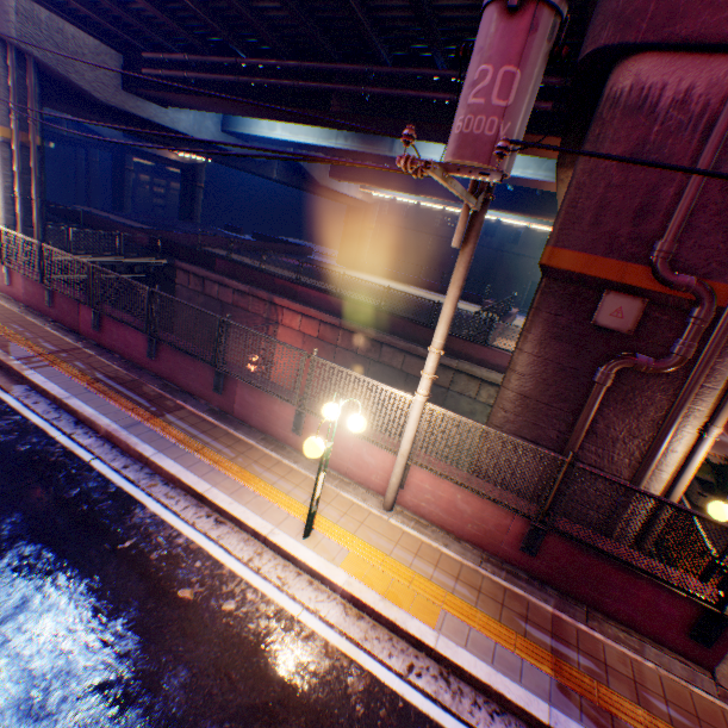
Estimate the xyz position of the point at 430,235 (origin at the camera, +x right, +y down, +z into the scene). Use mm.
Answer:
(8476, -16440, 48399)

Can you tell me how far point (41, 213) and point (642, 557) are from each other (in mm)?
21397

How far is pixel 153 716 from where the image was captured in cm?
378

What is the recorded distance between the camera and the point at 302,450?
8001 millimetres

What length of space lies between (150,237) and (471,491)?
2589 cm

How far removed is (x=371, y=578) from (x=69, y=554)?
13.5 feet

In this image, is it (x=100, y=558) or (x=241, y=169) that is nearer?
(x=100, y=558)

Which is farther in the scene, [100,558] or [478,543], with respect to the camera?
[478,543]

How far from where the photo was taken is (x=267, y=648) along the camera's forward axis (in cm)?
460

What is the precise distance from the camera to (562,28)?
4006 millimetres

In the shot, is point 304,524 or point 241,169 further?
point 241,169

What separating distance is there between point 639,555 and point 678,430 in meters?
2.25

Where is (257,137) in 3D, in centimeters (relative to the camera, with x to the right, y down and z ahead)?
(-567, -1210, 2005)

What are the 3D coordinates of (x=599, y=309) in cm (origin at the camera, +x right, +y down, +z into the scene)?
(385, -90, 627)

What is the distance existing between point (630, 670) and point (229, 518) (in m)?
6.06

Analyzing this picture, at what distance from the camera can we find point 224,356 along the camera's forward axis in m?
8.20

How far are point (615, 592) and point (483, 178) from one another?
6.23 metres

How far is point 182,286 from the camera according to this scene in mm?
23627

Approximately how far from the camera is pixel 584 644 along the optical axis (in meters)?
5.46

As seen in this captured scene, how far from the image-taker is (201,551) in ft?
18.4

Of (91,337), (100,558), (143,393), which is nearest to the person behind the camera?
(100,558)

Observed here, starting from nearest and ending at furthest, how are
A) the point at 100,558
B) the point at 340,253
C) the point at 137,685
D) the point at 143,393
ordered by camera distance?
the point at 137,685 < the point at 100,558 < the point at 143,393 < the point at 340,253

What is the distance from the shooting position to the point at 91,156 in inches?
2650
